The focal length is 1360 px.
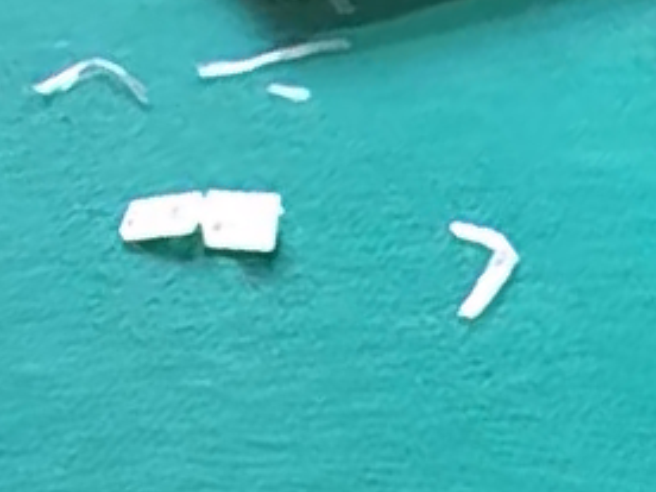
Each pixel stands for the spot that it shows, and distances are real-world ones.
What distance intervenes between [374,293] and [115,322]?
0.088 m

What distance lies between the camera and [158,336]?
44.5 cm

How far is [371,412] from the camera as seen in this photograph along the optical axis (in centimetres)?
41.9

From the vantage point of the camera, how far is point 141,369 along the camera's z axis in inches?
16.95

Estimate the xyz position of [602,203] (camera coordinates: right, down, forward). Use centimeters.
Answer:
(10.0, -1.6, 51.2)

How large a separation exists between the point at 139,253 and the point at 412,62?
176mm

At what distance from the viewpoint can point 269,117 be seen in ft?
1.811

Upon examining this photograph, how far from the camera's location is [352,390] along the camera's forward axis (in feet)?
1.402

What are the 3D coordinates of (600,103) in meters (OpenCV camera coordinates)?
(0.111, -0.058, 0.568)

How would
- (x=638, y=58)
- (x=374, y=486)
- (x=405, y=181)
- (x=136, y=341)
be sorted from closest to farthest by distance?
(x=374, y=486) < (x=136, y=341) < (x=405, y=181) < (x=638, y=58)

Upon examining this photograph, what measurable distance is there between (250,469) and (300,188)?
0.141 m

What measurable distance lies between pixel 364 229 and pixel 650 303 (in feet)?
0.329

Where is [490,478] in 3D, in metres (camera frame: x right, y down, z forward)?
(0.046, 0.067, 0.398)

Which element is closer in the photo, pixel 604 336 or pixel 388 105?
pixel 604 336

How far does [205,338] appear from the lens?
1.455 ft

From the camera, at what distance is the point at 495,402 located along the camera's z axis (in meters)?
0.425

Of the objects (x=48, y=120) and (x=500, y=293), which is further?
(x=48, y=120)

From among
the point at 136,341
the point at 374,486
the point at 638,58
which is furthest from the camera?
the point at 638,58

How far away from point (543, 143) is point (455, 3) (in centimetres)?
12.3

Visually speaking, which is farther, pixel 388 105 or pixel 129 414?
pixel 388 105

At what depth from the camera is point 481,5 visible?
2.095 feet

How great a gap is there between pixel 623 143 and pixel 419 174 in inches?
3.28

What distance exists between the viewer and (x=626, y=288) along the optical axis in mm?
470
